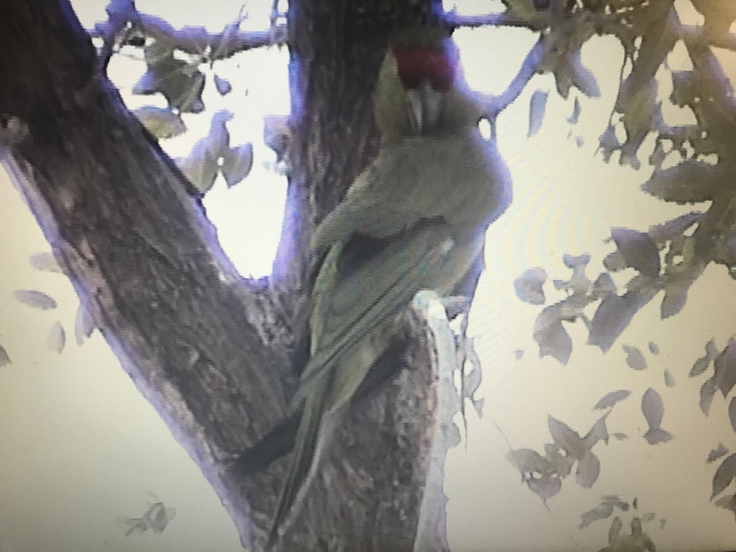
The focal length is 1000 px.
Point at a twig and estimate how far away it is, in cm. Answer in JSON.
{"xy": [203, 37], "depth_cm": 64.3}
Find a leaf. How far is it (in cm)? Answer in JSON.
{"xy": [685, 183], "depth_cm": 67.7}
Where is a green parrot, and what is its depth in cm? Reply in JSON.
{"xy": [394, 235], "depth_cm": 65.2}
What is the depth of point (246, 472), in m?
0.66
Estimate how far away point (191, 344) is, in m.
0.65
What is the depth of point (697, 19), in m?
0.67
